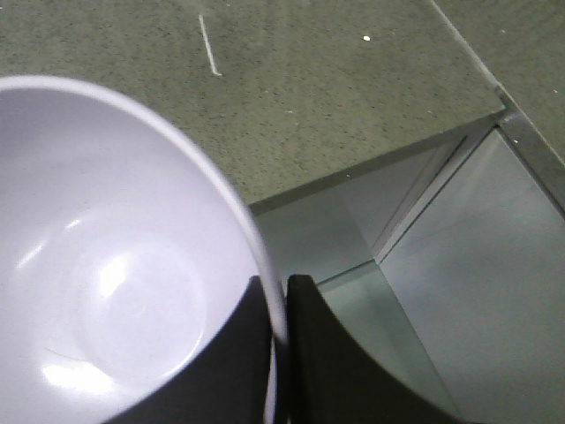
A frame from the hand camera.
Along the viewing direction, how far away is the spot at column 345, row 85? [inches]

about 19.7 in

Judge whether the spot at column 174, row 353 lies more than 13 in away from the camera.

no

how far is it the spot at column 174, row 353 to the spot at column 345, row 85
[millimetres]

about 405 mm

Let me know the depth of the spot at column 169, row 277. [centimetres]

about 16.0 cm

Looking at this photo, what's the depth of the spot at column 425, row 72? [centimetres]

about 50.7 cm

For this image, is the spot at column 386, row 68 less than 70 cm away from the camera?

yes

